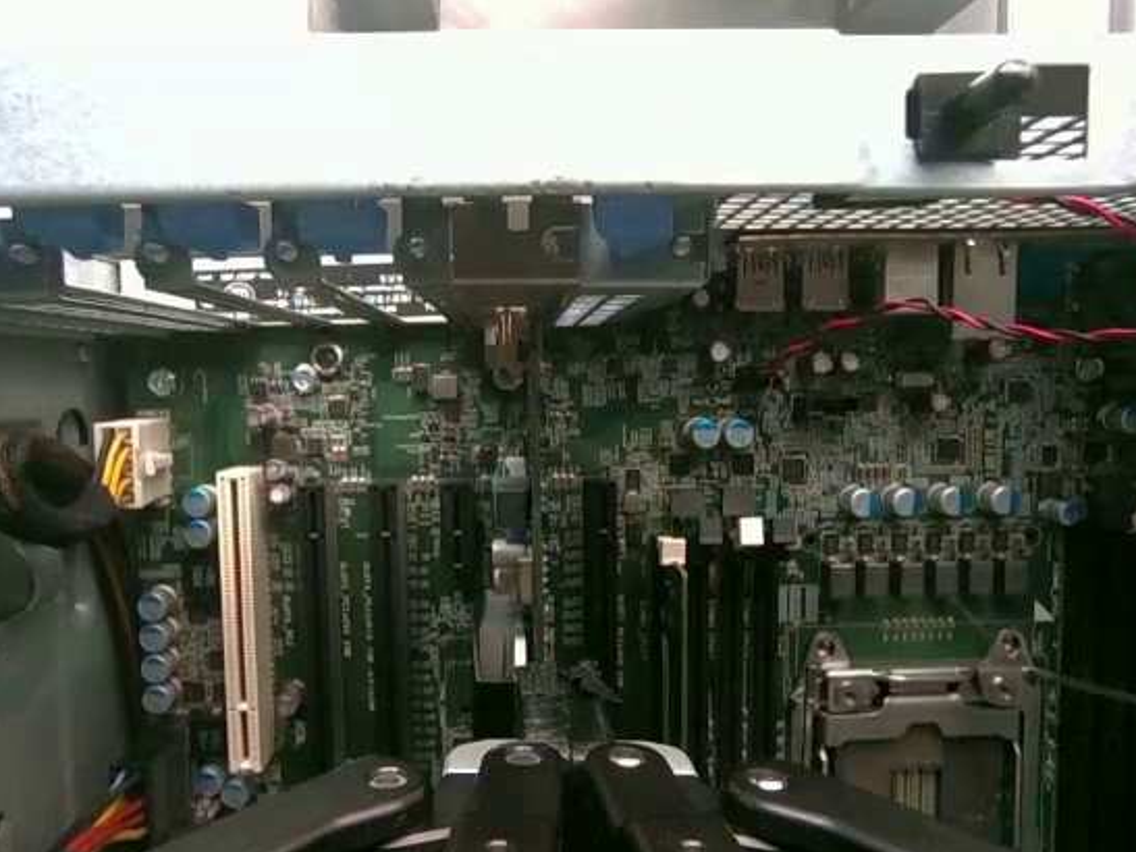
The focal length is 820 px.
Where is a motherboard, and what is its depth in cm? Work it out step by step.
Pixel: (727, 541)
Endpoints: (140, 516), (1061, 553)
Size in the image = √((1061 - 140)² + (553 - 516)²) = 922 px
Actual size ≈ 27.3 cm
Depth = focal length × actual size / size in the image = 820 × 27.3 / 922 = 24.3 cm
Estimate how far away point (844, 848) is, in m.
0.090
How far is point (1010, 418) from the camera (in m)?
0.239
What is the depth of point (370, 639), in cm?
24.1
